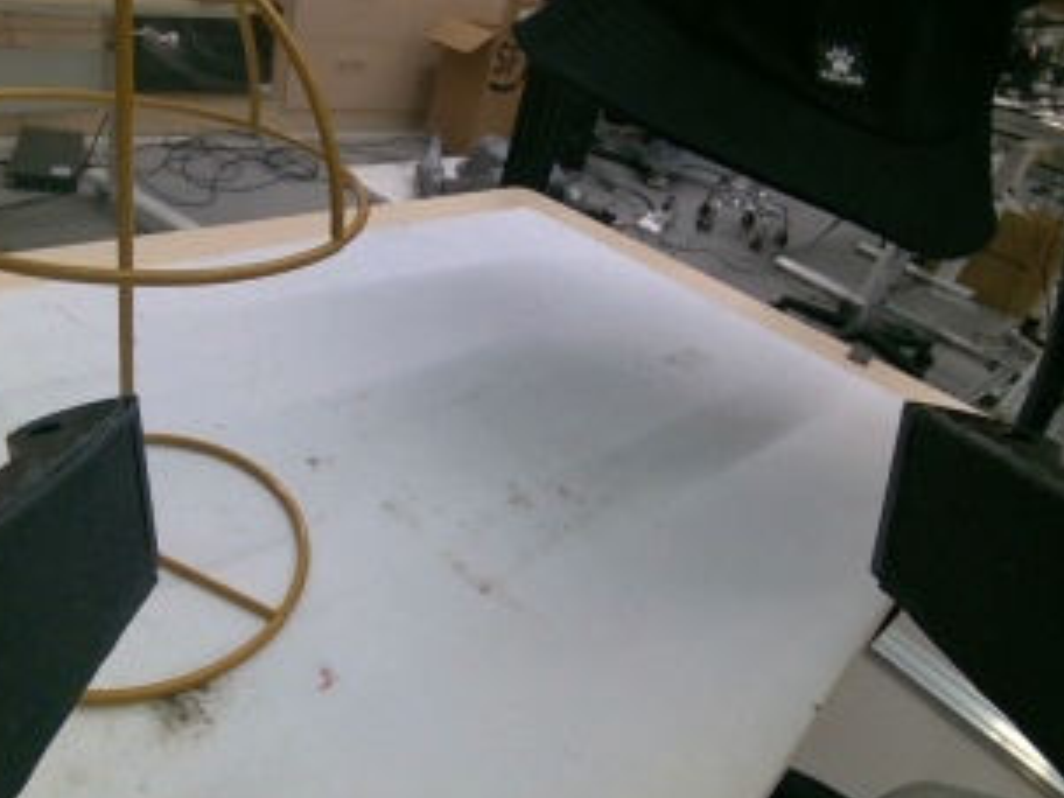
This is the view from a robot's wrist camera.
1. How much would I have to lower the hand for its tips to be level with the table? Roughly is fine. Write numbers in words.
two hundred six millimetres
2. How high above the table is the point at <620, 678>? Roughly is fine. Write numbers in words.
zero millimetres
